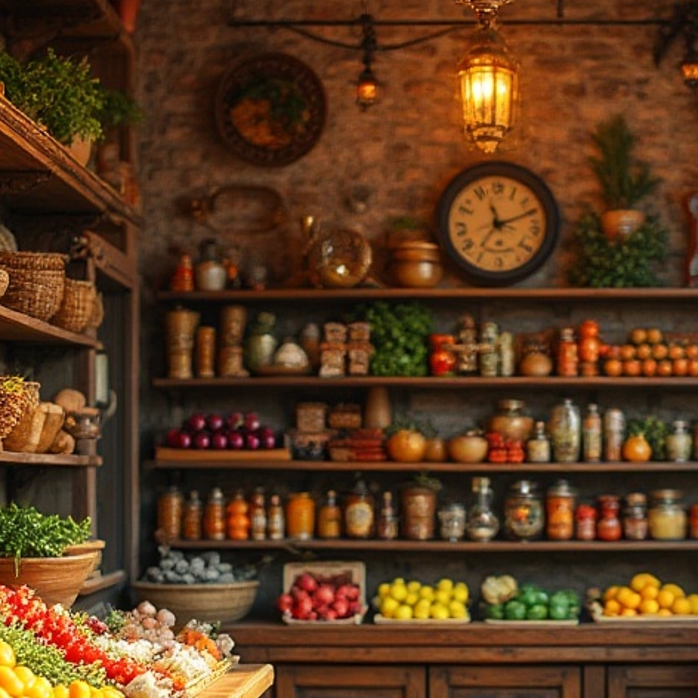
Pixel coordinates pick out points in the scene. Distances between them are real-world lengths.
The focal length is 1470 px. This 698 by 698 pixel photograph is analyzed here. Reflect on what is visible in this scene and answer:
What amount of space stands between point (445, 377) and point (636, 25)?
196cm

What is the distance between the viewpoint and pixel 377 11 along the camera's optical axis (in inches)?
284

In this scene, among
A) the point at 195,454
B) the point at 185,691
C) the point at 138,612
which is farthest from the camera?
the point at 195,454

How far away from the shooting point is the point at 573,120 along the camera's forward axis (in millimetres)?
7123

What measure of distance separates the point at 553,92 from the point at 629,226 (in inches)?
31.5

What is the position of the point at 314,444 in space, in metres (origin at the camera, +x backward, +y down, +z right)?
(-6.95, 0.45, -0.16)

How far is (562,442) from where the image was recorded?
6752 mm

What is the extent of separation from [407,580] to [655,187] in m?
2.23

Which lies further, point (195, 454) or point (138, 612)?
point (195, 454)

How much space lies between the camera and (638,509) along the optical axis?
6.74 metres

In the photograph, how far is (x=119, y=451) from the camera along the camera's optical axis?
266 inches

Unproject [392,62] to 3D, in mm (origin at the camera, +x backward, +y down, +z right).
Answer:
(-7224, -1363, 216)

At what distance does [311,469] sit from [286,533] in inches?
12.7

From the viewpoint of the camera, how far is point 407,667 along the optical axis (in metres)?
6.34

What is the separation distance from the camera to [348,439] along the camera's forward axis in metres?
6.89

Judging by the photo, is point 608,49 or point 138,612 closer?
point 138,612

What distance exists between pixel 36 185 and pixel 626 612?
314 cm

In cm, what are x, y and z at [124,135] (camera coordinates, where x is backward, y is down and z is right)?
(-676, -94, -99)

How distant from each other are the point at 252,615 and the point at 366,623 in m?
0.61

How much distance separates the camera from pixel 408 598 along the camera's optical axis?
6638 mm

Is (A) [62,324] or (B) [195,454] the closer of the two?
(A) [62,324]

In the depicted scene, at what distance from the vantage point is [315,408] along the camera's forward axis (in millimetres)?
6959

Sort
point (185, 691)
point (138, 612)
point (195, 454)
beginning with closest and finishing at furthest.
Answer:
1. point (185, 691)
2. point (138, 612)
3. point (195, 454)
